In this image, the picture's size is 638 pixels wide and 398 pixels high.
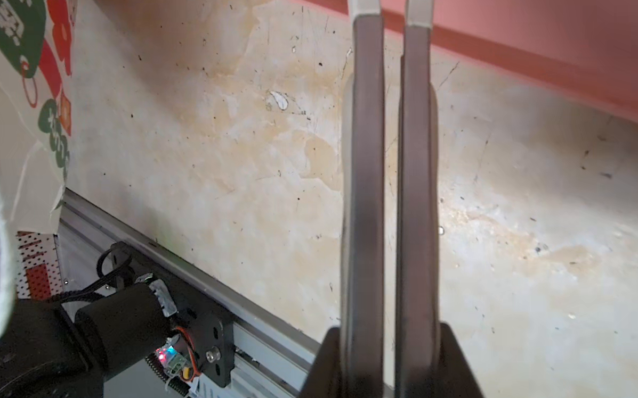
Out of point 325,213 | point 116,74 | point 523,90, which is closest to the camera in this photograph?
point 523,90

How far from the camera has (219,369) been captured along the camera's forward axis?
360mm

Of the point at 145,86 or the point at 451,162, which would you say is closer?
the point at 451,162

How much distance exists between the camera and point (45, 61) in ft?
0.826

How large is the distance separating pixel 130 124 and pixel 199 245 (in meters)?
0.134

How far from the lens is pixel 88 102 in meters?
0.430

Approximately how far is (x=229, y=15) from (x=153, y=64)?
112mm

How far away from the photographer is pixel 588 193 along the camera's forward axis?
13.0cm

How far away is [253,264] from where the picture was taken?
300 mm

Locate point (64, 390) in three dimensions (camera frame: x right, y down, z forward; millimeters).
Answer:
(-176, 124, 312)

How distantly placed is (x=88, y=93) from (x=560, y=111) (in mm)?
458

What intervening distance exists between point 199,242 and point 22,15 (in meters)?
0.191

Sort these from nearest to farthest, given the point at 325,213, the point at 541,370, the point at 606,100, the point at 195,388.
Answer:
the point at 606,100 → the point at 541,370 → the point at 325,213 → the point at 195,388

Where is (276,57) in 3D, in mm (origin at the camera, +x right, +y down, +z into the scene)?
(-26, -85, 226)

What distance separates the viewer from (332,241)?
236 mm

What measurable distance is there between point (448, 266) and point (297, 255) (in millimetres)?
113

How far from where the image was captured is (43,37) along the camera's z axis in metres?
0.251

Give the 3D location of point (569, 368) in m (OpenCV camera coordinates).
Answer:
(0.114, 0.072, 0.156)

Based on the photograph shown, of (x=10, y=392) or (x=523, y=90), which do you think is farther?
(x=10, y=392)

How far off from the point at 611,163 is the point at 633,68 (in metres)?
0.034

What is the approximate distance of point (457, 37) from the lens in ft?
0.474

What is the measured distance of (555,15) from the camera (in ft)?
0.386
